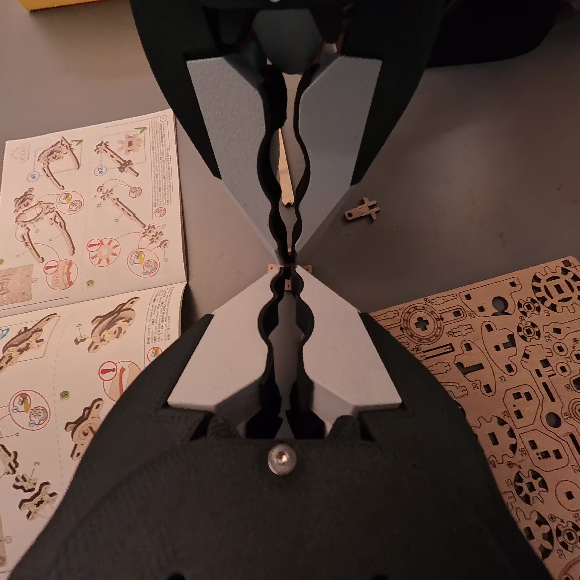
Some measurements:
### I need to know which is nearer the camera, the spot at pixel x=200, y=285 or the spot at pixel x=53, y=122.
the spot at pixel x=200, y=285

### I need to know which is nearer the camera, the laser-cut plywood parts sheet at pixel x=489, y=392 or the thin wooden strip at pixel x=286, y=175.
the laser-cut plywood parts sheet

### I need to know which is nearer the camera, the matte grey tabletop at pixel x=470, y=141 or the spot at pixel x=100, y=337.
the spot at pixel x=100, y=337

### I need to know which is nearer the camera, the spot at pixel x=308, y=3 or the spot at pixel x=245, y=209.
the spot at pixel x=308, y=3

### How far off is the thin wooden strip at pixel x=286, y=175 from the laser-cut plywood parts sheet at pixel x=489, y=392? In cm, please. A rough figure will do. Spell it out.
nineteen centimetres

